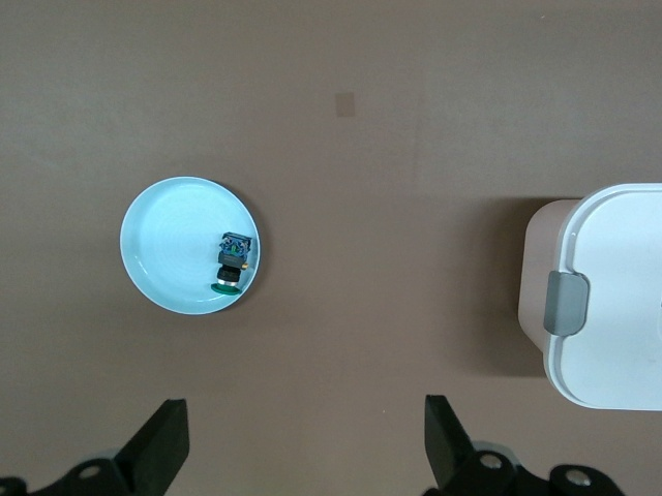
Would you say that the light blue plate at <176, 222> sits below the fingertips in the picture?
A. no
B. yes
A.

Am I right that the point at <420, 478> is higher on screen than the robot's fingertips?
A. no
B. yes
A.

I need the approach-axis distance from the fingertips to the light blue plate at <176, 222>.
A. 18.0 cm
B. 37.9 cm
B.

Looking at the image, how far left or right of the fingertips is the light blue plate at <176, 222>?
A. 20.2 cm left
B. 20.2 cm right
A.

